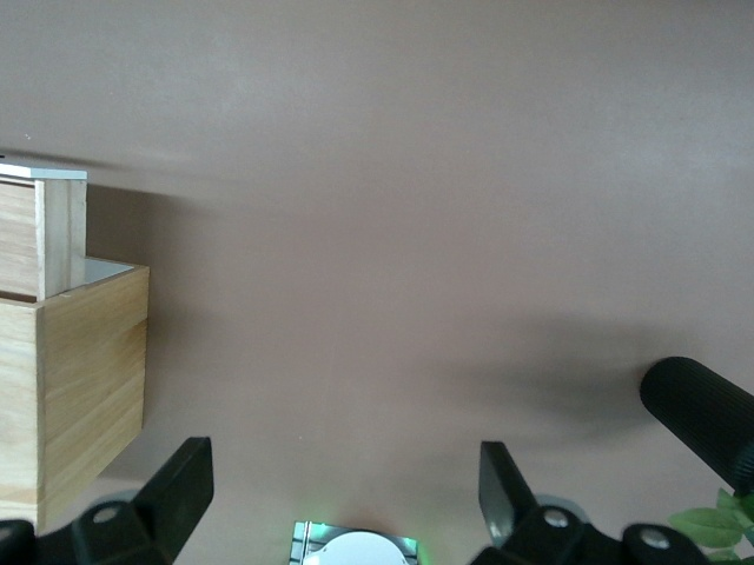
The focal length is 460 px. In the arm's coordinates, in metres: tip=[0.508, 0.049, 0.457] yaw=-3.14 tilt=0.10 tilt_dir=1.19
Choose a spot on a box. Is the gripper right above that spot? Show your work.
Box: pixel (72, 346)
Going straight down, the gripper lands at: (380, 258)
Error right in the image ≈ -0.325 m
Error up in the image ≈ -0.067 m
Image right, in the arm's axes = (cos(yaw), sin(yaw)) = (cos(-3.14), sin(-3.14)) = (-1.000, -0.002)
Image up, in the arm's axes = (-sin(yaw), cos(yaw)) = (0.002, -1.000)
Move = error right × image right + error up × image up = -0.325 × (-1.000, -0.002) + (-0.067) × (0.002, -1.000) = (0.325, 0.068) m
New position = tip + move = (0.508, 0.049) + (0.325, 0.068) = (0.833, 0.117) m
Distance to move = √(0.325² + 0.068²) = 0.332 m
Lined up (within 0.02 m)? 0.332 ≥ 0.02, so no
